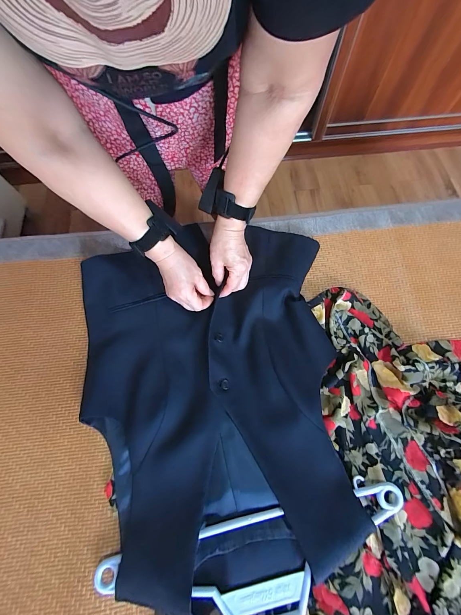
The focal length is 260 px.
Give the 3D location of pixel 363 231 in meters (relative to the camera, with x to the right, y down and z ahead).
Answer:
(0.268, -0.154, 0.510)

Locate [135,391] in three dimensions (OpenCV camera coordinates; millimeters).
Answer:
(-150, 132, 426)

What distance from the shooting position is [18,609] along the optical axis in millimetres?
364

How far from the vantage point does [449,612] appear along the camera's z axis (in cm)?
33.8

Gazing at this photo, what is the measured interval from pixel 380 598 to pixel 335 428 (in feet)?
0.671

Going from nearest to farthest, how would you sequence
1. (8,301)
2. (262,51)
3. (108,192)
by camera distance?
(262,51)
(108,192)
(8,301)

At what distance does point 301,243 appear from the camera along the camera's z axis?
484mm

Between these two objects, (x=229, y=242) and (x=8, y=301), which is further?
(x=8, y=301)

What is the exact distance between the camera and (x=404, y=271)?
0.493 m

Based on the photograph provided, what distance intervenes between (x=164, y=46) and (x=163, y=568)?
21.97 inches

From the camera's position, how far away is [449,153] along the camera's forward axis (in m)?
1.218

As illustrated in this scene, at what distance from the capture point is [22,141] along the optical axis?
0.831 feet

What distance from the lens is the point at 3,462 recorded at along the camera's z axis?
41.9cm

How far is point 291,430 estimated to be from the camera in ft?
1.291

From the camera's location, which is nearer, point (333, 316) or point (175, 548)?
point (175, 548)

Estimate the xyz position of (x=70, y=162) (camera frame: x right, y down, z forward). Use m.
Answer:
(-0.175, -0.160, 0.287)

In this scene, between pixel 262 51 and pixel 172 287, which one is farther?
pixel 172 287

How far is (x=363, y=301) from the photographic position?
1.570 ft

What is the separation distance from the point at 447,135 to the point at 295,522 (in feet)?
5.768

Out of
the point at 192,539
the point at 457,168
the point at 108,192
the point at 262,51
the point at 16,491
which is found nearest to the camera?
the point at 262,51

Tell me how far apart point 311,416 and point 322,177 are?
1133 mm

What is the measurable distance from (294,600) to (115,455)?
0.302 metres

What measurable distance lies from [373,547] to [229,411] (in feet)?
0.873
